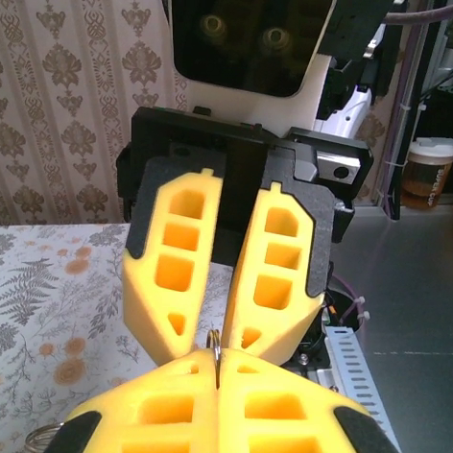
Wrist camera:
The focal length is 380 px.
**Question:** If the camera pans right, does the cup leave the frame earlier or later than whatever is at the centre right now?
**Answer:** later

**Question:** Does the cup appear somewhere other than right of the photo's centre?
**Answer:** no

